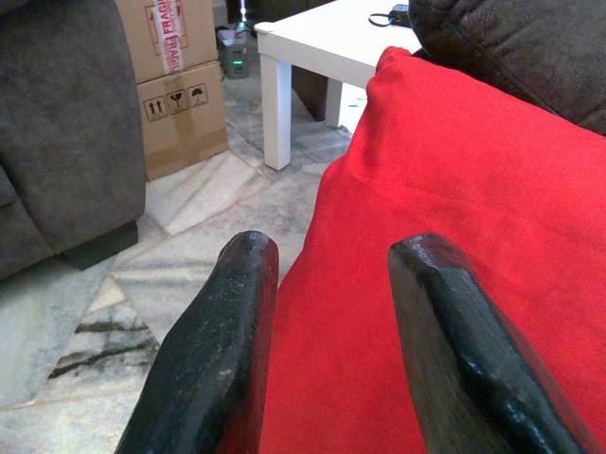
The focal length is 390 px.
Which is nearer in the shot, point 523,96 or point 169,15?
point 523,96

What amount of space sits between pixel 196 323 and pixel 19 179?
24.38 inches

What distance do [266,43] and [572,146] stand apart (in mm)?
663

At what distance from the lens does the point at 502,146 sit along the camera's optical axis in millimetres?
243

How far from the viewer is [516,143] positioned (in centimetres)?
24.1

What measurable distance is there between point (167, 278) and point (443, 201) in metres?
0.613

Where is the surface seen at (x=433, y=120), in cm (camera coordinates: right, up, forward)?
(8.9, 7.5, 27.1)

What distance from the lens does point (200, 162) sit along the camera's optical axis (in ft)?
3.211

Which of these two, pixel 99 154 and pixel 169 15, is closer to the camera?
pixel 99 154

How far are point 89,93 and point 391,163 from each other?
47.6 centimetres

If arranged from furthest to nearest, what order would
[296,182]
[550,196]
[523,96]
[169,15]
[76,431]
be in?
[296,182], [169,15], [76,431], [523,96], [550,196]

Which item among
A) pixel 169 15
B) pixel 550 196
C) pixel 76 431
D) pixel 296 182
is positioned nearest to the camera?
pixel 550 196

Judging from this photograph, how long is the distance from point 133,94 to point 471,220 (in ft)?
1.804

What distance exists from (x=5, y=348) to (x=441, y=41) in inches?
29.67

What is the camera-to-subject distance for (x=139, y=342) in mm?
641

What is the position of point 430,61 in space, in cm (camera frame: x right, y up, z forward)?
(11.1, 14.8, 34.3)

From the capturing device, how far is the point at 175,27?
2.531 feet

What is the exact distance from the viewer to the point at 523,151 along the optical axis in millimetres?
237

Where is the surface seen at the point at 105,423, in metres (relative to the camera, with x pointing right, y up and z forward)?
(-0.290, -0.284, 0.548)

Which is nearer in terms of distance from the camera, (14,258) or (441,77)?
(441,77)

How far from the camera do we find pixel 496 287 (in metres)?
0.222

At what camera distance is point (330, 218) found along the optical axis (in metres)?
0.302

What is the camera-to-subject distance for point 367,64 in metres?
0.652
